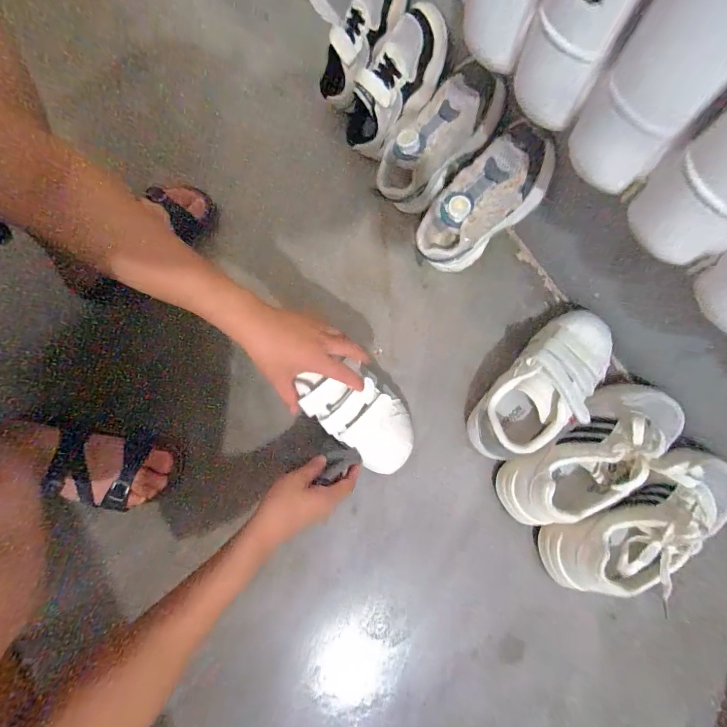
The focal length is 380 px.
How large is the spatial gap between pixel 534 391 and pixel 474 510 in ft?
0.61

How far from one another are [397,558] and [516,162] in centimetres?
52.0

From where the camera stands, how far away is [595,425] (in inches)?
17.89

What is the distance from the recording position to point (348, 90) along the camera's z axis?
0.57 m

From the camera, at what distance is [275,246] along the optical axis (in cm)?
59.0

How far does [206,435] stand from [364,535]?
10.27 inches

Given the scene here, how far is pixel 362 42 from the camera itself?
0.53m

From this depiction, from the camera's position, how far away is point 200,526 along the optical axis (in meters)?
0.50

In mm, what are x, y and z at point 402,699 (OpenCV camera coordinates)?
(49, 422, 472)

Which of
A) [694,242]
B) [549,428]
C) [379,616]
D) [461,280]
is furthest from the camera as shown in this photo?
[461,280]

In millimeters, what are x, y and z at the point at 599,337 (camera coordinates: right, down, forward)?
(309, -34, 492)

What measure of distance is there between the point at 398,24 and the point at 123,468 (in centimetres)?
68.1

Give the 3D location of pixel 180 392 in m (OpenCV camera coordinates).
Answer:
(-0.255, 0.041, 0.525)

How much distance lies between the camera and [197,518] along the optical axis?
1.642 ft

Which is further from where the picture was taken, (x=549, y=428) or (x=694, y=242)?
(x=549, y=428)

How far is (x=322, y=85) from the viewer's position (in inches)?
22.81

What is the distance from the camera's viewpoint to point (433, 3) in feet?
1.51

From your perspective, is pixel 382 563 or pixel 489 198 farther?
pixel 382 563

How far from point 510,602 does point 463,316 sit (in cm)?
38.8

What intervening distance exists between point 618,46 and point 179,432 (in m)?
0.59

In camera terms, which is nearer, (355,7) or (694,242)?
(694,242)

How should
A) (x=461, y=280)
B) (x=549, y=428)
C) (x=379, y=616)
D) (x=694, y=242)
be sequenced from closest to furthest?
1. (x=694, y=242)
2. (x=549, y=428)
3. (x=379, y=616)
4. (x=461, y=280)

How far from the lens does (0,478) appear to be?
417 millimetres
